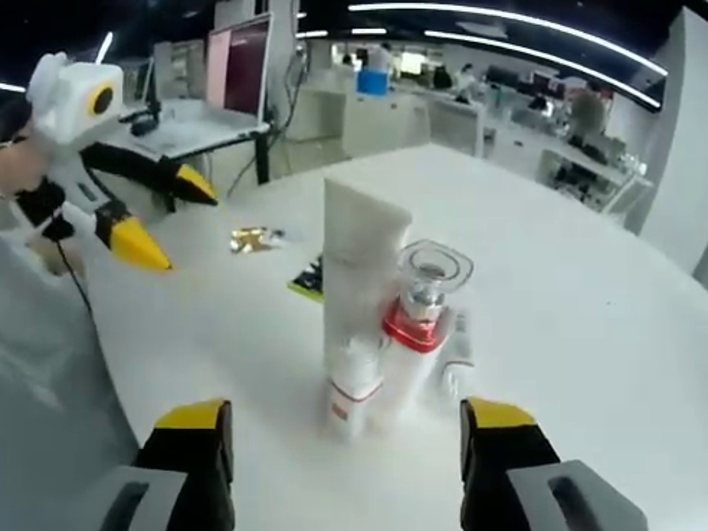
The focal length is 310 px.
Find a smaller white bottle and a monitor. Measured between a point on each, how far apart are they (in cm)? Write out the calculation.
Smaller white bottle: at (354, 374), depth: about 17.3 cm
Monitor: at (239, 48), depth: about 51.0 cm
Offset in the image plane: about 59.7 cm
Depth offset = 51.0 - 17.3 = 33.7 cm
Straight-line distance = sqrt(offset in the image plane^2 + depth offset^2) = sqrt(59.7^2 + 33.7^2) = 68.6 cm
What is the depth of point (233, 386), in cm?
26.3
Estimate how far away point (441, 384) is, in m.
0.279
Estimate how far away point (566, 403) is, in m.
0.252
